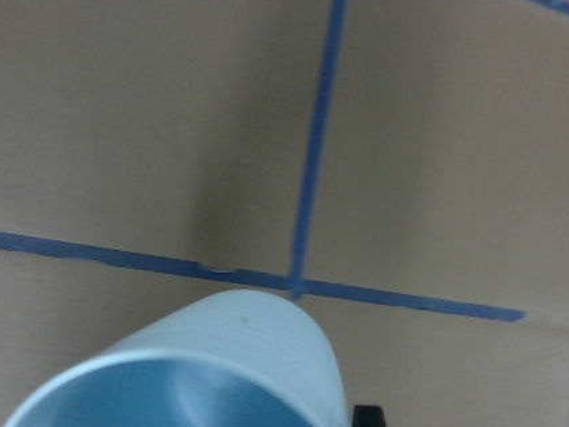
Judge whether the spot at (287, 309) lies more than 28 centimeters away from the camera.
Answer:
No.
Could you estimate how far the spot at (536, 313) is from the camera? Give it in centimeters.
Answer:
47.5 centimeters.
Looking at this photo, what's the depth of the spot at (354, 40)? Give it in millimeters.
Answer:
419 millimeters.
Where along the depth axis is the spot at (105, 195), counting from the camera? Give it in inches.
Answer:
15.0 inches.
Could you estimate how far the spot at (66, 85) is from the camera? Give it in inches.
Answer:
14.5 inches.
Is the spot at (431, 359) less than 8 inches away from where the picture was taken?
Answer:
No.
